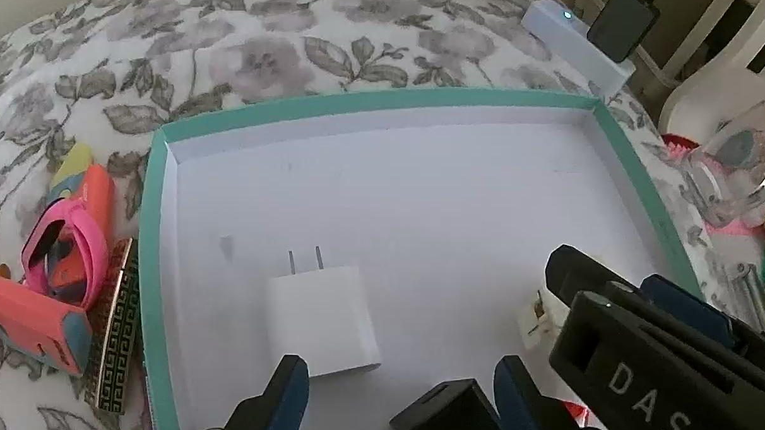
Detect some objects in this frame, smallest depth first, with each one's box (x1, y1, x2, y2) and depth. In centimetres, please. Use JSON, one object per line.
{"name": "white power adapter", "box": [267, 246, 381, 377], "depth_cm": 14.9}
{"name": "white power adapter", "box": [516, 285, 569, 350], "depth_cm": 17.3}

